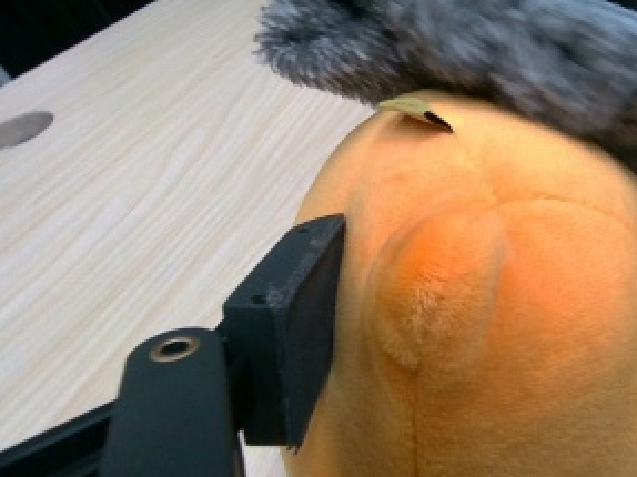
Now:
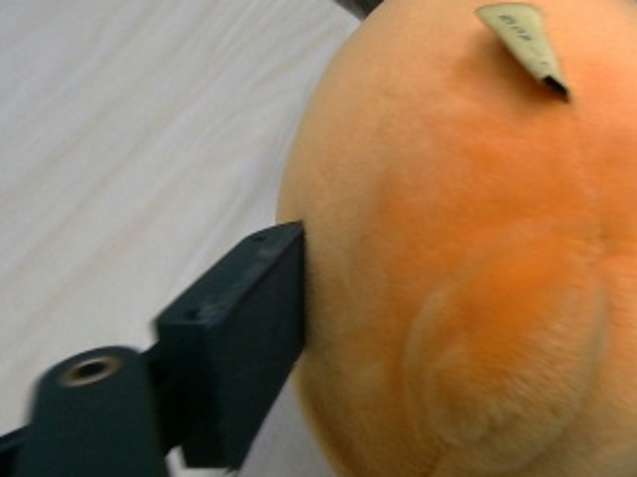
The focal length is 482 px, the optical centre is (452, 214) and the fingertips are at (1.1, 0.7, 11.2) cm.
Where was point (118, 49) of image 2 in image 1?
[177, 180]
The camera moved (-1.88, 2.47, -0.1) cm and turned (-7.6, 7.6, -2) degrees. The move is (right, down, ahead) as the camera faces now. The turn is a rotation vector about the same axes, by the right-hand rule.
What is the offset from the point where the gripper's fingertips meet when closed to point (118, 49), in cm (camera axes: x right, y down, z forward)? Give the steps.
Same point in image 1: (177, 180)
Lens distortion: small
Without the rotation = (177, 180) rotated by (7.6, -7.6, 2) degrees = (80, 96)
Parallax in y = 96 − 49 = 47 px
Pixels from centre = 96 − 214 = -118 px
Depth = (focal length × move down − pixels from centre × move ahead) ÷ parallax = (482 × 2.47 − (-118) × (-0.1)) ÷ 47 = (1190.54 − 11.8) ÷ 47 = 1178.74 ÷ 47 = 25.1 cm
Right of the camera ≈ -17.6 cm
Down from the camera ≈ -8.7 cm
Offset = (right, down, depth) − fingertips = (-17.6, -8.7, 25.1) − (1.1, 0.7, 11.2) = (-18.7, -9.4, 13.9) cm
Would closing now pinch that exact spot? no
